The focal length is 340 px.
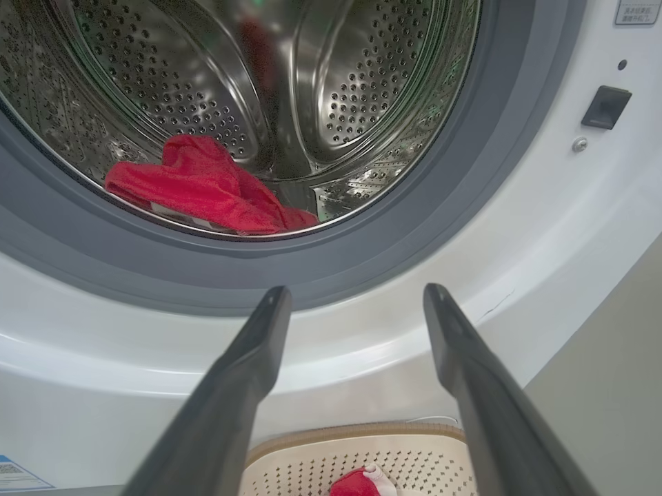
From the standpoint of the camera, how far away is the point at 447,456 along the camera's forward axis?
38.2cm

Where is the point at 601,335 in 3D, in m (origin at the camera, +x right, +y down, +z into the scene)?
(0.615, 0.198, 0.698)

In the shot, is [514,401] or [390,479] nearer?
[514,401]

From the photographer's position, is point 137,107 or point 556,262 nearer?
point 556,262

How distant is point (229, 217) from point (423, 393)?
261 mm

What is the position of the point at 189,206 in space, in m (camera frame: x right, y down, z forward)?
(-0.112, -0.032, 0.279)

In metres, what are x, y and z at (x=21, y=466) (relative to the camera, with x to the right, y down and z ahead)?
(-0.309, 0.217, 0.326)

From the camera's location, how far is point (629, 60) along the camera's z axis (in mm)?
171

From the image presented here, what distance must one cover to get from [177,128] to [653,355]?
103.4 centimetres

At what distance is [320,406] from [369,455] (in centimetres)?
12.8

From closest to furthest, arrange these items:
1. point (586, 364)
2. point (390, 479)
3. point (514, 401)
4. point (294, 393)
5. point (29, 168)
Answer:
point (514, 401) < point (29, 168) < point (294, 393) < point (390, 479) < point (586, 364)

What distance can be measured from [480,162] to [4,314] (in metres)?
0.320

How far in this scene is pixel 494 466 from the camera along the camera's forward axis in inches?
2.19

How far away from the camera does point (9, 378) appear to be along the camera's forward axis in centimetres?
23.7

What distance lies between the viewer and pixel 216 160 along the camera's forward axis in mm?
306

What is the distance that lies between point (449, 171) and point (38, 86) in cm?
45.4

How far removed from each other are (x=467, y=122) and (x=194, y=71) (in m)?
0.415

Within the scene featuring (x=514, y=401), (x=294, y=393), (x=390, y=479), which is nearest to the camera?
(x=514, y=401)

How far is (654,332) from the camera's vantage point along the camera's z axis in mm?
715

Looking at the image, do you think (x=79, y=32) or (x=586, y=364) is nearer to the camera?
(x=79, y=32)

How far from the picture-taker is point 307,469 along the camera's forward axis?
38.1 centimetres

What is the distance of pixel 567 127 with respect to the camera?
19.3cm

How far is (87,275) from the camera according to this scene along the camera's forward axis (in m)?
0.217
